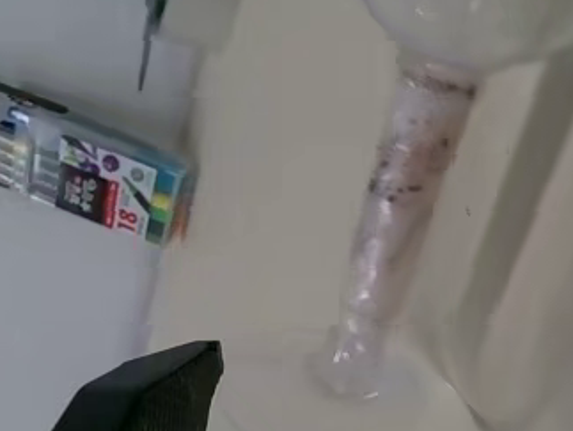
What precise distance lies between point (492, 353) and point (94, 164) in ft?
1.419

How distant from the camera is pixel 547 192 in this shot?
149mm

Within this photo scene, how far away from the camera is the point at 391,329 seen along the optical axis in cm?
14.8

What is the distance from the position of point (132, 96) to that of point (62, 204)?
99 millimetres

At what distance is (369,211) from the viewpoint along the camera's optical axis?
14.5 cm

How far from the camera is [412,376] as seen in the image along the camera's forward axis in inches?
7.60

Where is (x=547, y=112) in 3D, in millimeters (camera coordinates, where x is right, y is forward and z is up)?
(58, 152, 23)

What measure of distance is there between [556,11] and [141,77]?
1.601 ft

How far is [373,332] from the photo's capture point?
0.146 meters

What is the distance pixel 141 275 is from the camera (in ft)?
2.216

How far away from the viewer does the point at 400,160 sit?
138mm

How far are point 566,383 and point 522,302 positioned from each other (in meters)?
0.023

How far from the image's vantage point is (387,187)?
0.461ft

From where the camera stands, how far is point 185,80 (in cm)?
57.8

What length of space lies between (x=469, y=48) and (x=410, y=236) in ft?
0.127

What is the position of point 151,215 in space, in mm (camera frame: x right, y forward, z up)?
(-100, 552, -1)

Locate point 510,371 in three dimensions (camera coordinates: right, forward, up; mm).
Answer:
(51, 152, -36)
